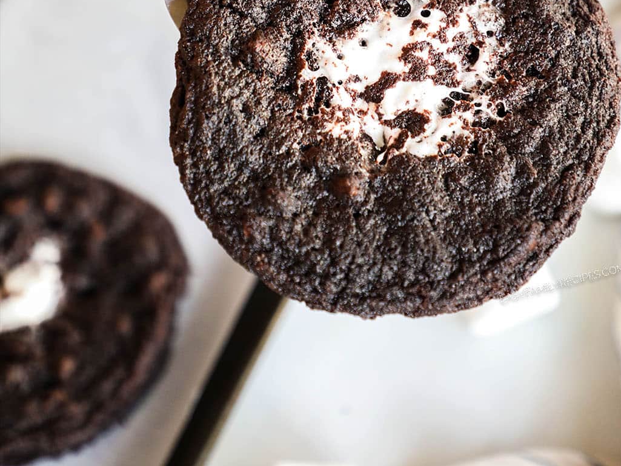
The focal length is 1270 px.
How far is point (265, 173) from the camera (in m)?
0.278
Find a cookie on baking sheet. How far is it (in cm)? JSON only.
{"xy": [390, 96], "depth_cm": 28.2}
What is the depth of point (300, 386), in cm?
37.0
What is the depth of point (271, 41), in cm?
28.1
